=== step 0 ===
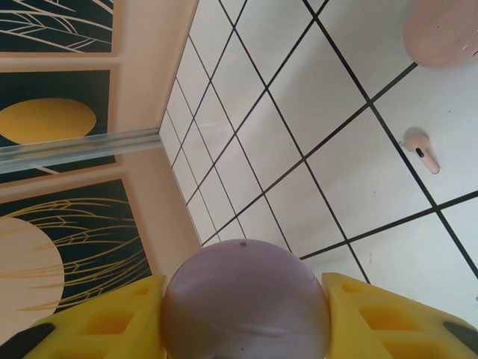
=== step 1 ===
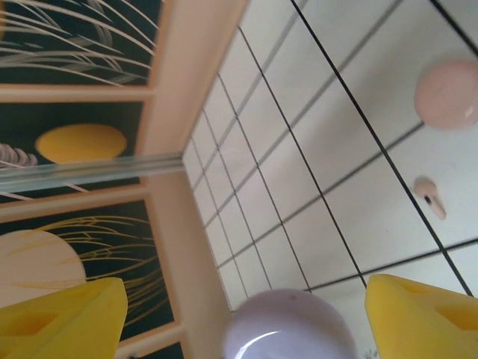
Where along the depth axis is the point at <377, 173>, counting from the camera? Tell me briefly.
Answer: Roughly 292 millimeters.
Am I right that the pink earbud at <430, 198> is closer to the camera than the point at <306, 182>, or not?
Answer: Yes.
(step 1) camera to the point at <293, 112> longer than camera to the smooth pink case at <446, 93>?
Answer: Yes.
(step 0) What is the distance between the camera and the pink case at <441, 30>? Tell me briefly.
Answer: Close to 182 millimeters.
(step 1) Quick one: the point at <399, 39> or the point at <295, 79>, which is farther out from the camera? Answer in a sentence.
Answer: The farther one is the point at <295, 79>.
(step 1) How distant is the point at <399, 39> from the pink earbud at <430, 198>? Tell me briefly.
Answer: Looks like 139 millimeters.
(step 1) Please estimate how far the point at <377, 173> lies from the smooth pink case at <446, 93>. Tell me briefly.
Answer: Looks like 97 millimeters.
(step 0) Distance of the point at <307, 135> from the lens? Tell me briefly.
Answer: Looks like 320 millimeters.
